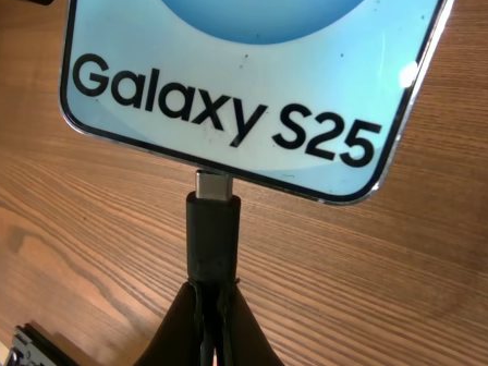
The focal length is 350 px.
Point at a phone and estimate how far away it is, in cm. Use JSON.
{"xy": [247, 73], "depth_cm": 6.7}
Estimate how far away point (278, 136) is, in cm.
6.7
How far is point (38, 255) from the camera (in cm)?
53.1
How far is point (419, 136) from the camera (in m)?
0.28
